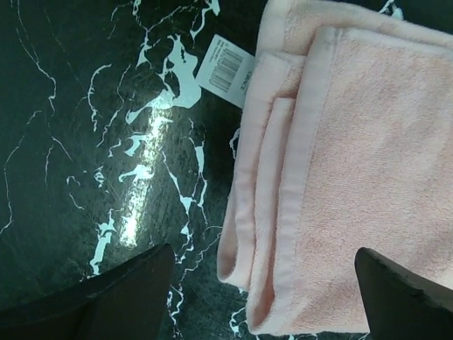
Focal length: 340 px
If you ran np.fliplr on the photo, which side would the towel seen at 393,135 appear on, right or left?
left
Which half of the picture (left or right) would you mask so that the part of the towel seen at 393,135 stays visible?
left
